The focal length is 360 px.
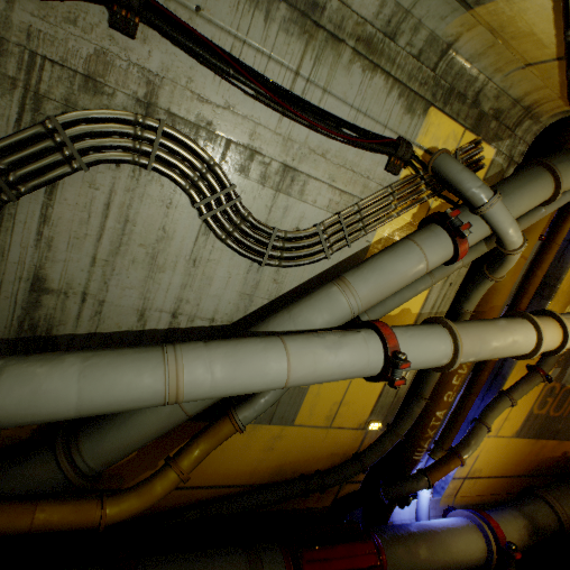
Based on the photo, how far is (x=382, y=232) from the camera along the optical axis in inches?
180

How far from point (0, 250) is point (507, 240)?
17.0ft

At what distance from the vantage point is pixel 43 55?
275 centimetres

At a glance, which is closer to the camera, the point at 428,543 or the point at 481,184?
the point at 481,184

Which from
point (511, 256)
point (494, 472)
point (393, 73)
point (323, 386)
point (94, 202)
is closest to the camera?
point (94, 202)

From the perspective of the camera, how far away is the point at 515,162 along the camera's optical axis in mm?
5039

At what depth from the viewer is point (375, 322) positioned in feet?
12.3

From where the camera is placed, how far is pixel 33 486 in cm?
313

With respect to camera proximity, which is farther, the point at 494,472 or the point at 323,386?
the point at 494,472

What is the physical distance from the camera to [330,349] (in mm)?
3366

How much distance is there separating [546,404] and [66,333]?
30.1 feet

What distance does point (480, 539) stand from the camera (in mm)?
6201

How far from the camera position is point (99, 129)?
2.98 meters

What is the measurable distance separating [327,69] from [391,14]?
85 centimetres

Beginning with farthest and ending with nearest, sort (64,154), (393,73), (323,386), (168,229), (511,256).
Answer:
(323,386), (511,256), (393,73), (168,229), (64,154)

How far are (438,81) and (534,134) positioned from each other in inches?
73.4

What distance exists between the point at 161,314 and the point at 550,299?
6704 millimetres

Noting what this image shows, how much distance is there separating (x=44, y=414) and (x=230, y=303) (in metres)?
2.04

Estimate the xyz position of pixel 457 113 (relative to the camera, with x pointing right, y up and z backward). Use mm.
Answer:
(2094, 2083, -4392)

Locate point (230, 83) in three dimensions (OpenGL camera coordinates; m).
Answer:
(-0.50, 1.84, -3.28)

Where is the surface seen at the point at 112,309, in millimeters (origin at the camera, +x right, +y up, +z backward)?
(-1733, -242, -3595)

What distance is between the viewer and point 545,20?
3295 mm

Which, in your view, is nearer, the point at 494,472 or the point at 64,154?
the point at 64,154
